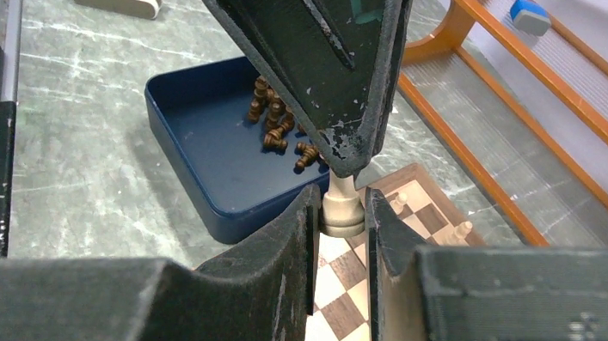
1. Distance of the navy tray at 242,182 from the gripper fingertips?
A) 11 in
B) 16 in
A) 11 in
2. Which way should I jog the tool to line it up with the checked wooden board at 338,331, left or right?
A) left
B) right
A) left
